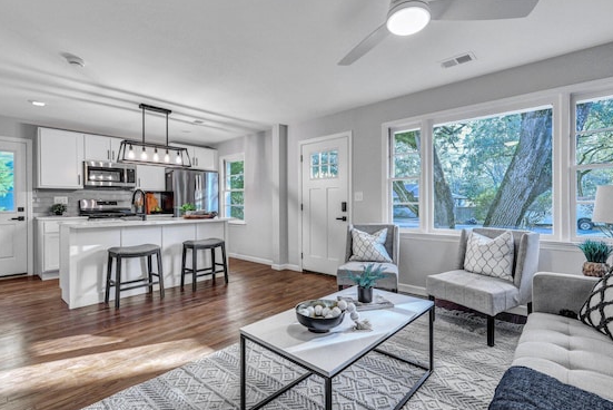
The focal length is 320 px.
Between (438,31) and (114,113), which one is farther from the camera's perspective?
(114,113)

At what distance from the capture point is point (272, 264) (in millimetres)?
5602

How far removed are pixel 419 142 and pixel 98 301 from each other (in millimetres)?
4161

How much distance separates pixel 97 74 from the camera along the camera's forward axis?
330 cm

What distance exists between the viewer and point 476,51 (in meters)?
2.79

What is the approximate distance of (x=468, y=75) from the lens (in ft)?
10.8

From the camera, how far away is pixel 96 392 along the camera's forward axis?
1.95 m

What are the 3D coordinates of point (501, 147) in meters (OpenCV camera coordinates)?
(2.08, -0.61, 3.32)

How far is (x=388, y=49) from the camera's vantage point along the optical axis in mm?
2756

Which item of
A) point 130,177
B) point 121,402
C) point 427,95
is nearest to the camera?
point 121,402

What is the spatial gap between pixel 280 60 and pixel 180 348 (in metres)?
2.64

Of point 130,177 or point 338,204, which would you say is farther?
point 130,177

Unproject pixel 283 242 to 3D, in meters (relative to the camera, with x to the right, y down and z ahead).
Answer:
(-0.39, 0.63, 5.40)

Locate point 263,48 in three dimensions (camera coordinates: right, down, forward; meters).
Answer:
(-0.37, -1.36, 2.78)

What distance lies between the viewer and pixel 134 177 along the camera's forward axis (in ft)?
19.5

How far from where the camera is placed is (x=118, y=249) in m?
3.61

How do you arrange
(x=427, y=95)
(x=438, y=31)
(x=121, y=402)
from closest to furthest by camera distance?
1. (x=121, y=402)
2. (x=438, y=31)
3. (x=427, y=95)

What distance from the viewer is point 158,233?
13.6ft

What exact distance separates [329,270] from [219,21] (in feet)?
11.5

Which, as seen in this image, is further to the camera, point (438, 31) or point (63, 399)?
point (438, 31)

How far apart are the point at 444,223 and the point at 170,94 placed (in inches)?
143

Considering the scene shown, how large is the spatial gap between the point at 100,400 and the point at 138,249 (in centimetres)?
203

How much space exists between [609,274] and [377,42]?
6.20ft
